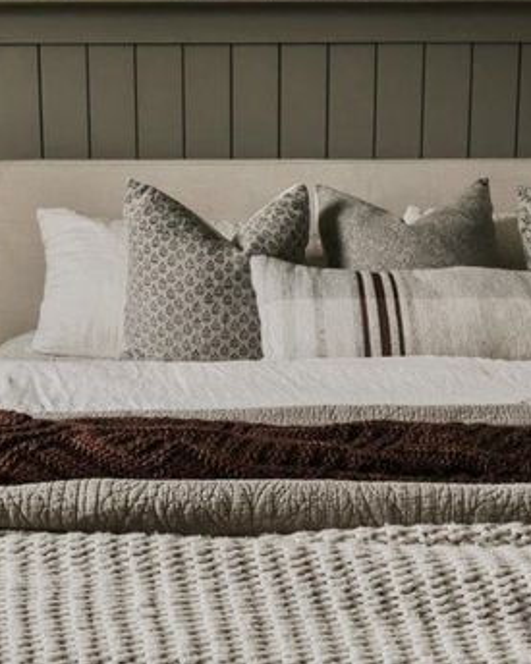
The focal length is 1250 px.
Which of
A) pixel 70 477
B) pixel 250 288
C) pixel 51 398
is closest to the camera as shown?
pixel 70 477

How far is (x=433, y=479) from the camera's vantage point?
59.1 inches

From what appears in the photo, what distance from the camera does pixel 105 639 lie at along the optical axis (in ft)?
3.55

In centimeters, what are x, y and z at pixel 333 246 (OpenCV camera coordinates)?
(15, -19, 273)

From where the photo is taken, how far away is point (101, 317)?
2672 mm

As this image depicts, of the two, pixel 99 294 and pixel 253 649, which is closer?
pixel 253 649

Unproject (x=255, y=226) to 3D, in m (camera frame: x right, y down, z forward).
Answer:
(-0.02, -0.22, 2.64)

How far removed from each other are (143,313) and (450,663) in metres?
1.54

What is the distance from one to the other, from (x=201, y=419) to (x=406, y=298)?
725mm

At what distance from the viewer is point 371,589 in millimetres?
1162

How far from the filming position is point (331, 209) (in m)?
2.75

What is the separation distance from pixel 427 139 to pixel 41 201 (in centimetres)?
98

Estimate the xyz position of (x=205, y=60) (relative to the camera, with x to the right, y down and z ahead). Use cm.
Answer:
(-15, -67, 315)

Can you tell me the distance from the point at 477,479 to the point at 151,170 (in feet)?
5.76

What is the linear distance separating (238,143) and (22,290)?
0.66m

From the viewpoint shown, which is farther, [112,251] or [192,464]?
[112,251]

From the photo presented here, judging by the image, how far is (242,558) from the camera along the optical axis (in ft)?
3.99

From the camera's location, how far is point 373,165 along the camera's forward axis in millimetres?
3081

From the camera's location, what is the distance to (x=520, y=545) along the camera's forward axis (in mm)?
1280

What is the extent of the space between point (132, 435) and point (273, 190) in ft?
5.27

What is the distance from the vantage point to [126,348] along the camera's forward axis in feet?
8.29

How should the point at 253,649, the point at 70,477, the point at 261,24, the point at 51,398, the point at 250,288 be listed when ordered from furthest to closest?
1. the point at 261,24
2. the point at 250,288
3. the point at 51,398
4. the point at 70,477
5. the point at 253,649

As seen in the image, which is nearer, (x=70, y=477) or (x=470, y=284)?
(x=70, y=477)
